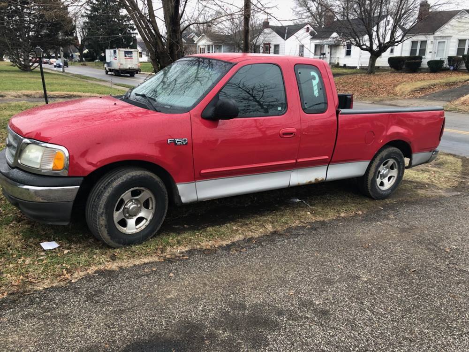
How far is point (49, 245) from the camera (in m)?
3.568
